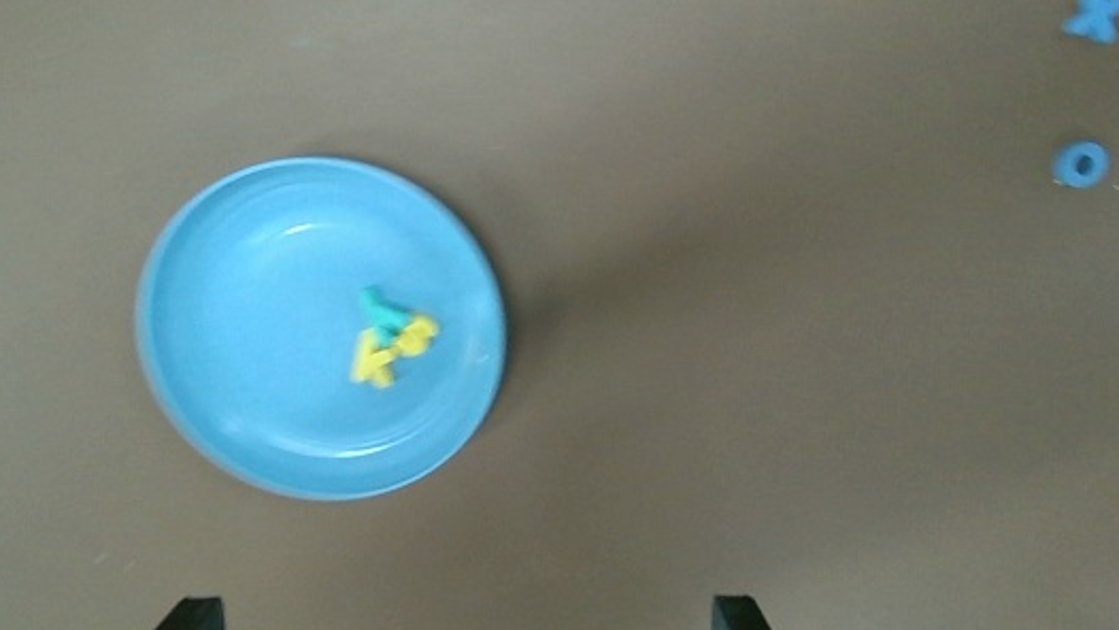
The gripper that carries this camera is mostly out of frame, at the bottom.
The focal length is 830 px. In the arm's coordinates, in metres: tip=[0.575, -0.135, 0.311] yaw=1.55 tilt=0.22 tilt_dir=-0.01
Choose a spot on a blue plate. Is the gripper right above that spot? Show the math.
Blue plate: at (249, 316)
Going straight down, the gripper lands at: (502, 242)
Offset right in the picture: about -0.143 m
Offset up in the picture: about -0.037 m
Picture right, in the arm's axes = (cos(yaw), sin(yaw)) = (cos(1.55), sin(1.55)) = (0.021, 1.000)
Picture up, in the arm's axes = (-sin(yaw), cos(yaw)) = (-1.000, 0.021)
Move = offset right * picture right + offset up * picture up = -0.143 * (0.021, 1.000) + (-0.037) * (-1.000, 0.021) = (0.034, -0.144) m
Goal = tip + move = (0.575, -0.135) + (0.034, -0.144) = (0.609, -0.279) m
Length of the move = sqrt(0.034^2 + (-0.144)^2) = 0.148 m
Lined up (within 0.02 m)? 0.148 >= 0.02, so no
